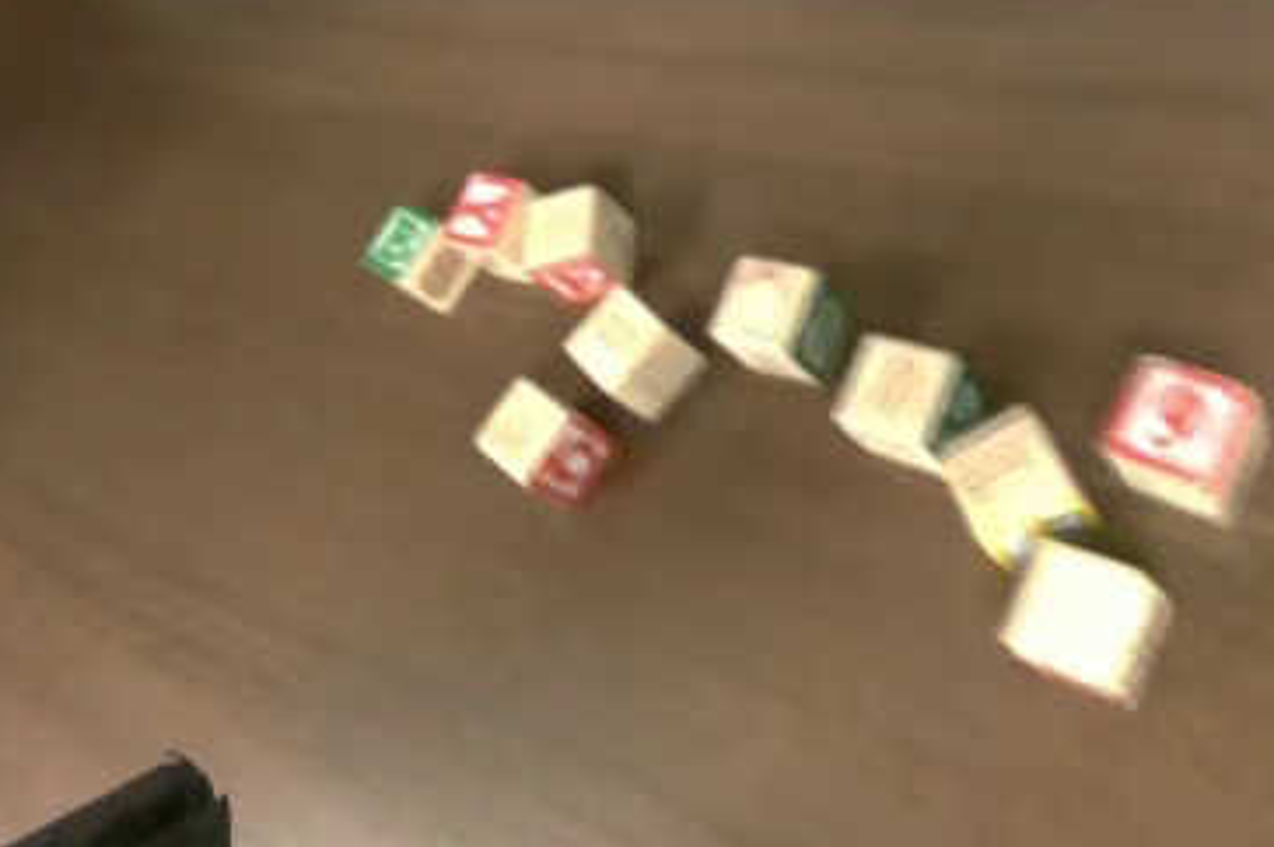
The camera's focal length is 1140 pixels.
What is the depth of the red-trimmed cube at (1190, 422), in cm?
30.0
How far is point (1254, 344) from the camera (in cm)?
32.6
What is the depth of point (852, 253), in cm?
40.1
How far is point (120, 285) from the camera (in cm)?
60.9
